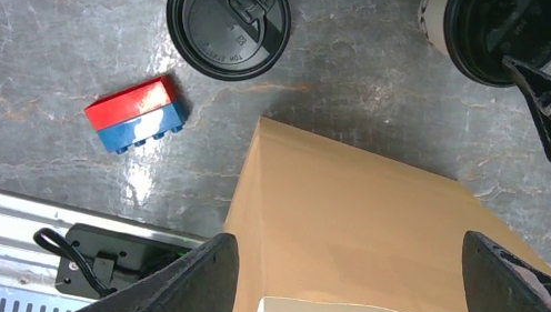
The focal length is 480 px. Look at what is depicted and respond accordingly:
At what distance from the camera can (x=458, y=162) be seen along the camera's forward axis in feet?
1.508

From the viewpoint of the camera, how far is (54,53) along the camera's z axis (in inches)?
16.39

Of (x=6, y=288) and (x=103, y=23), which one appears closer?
(x=103, y=23)

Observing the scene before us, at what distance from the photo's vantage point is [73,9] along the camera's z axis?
0.407 metres

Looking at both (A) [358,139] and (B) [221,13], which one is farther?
(A) [358,139]

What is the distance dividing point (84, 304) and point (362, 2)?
374mm

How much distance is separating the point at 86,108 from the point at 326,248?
0.254 metres

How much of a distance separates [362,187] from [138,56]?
215mm

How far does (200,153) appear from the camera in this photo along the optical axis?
1.464 feet

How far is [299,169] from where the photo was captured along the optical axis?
0.335 meters

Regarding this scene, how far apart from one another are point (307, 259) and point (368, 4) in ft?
0.890

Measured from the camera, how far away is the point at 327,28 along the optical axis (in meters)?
0.416

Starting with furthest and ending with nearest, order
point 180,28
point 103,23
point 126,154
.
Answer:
1. point 126,154
2. point 103,23
3. point 180,28

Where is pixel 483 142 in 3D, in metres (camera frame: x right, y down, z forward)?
(0.208, -0.014, 0.454)

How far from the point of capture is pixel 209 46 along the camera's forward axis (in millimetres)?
394

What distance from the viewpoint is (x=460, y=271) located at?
25.3cm

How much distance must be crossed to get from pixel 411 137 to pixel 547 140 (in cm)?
17.3

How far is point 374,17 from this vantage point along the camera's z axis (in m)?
0.415

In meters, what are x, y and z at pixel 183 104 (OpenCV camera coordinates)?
(-0.076, -0.043, 0.432)

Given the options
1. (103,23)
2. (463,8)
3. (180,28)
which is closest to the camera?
(463,8)

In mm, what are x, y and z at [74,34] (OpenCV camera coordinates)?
(-154, -94, 412)

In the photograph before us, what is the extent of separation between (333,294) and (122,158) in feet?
0.986
